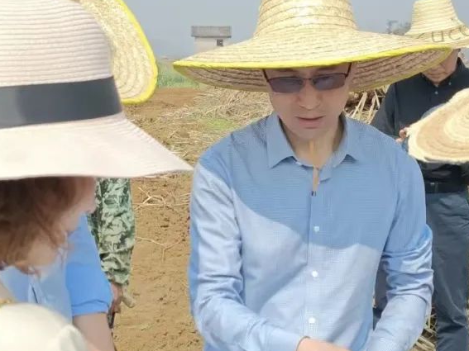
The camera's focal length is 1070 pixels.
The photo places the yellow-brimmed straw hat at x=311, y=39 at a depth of 1.9 meters.
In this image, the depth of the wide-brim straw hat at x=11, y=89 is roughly 1.2 meters.
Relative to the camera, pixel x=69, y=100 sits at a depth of 1.2 meters.
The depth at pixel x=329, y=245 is 1.9 meters.
